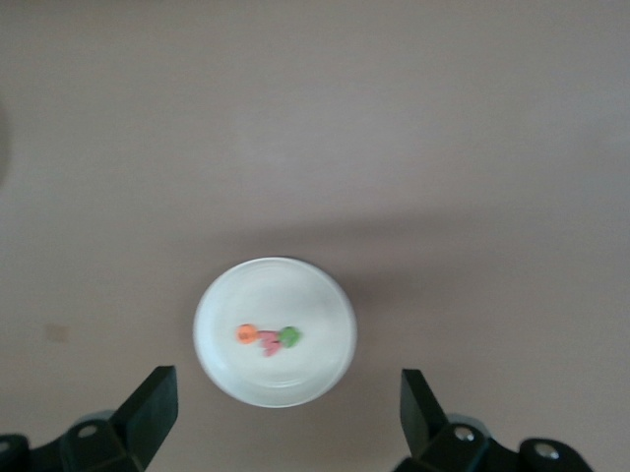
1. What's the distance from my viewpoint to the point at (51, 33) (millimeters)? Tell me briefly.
In camera coordinates, the point at (51, 33) has a depth of 458 millimeters.
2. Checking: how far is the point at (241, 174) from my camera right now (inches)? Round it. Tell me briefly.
The camera is separated from the point at (241, 174) by 19 inches.
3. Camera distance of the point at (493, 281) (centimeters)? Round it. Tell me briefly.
Measured from the camera, the point at (493, 281) is 49 centimeters away.
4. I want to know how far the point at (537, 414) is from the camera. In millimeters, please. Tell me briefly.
In camera coordinates, the point at (537, 414) has a depth of 507 millimeters.
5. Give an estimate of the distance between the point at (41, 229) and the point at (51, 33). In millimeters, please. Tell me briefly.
Between the point at (41, 229) and the point at (51, 33), the distance is 242 millimeters.
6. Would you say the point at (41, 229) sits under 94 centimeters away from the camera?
Yep.
